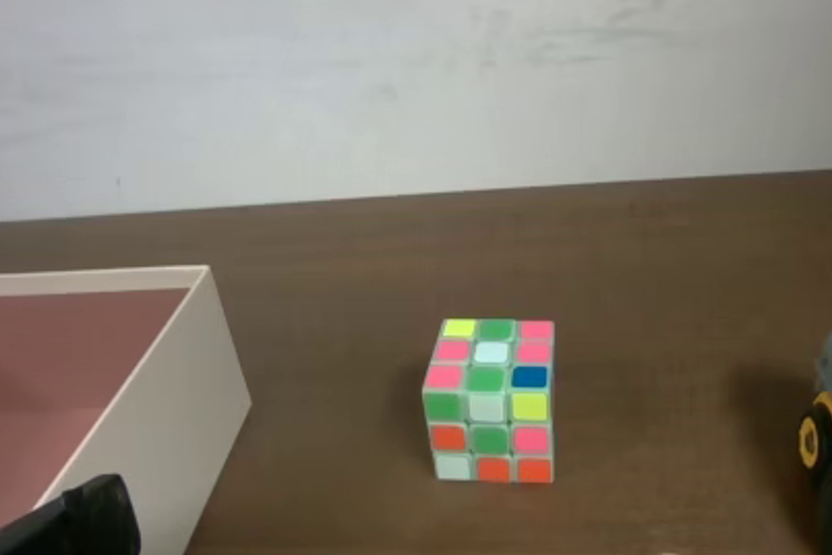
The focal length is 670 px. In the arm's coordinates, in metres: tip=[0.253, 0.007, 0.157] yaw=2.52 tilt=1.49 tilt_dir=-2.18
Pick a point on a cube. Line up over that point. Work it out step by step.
Cube: pixel (489, 384)
Spot straight below the gripper: below the image
Offset right in the image ≈ 0.004 m
Offset up in the image ≈ 0.168 m
Image right, in the arm's axes = (cos(yaw), sin(yaw)) = (cos(2.52), sin(2.52)) = (-0.813, 0.582)
Image up, in the arm's axes = (-sin(yaw), cos(yaw)) = (-0.582, -0.813)
Move = offset right × image right + offset up × image up = 0.004 × (-0.813, 0.582) + 0.168 × (-0.582, -0.813) = (-0.101, -0.134) m
Goal = tip + move = (0.253, 0.007) + (-0.101, -0.134) = (0.152, -0.127) m
Distance to move = √((-0.101)² + (-0.134)²) = 0.168 m
Lined up to begin with (within 0.02 m)? 0.168 ≥ 0.02, so no
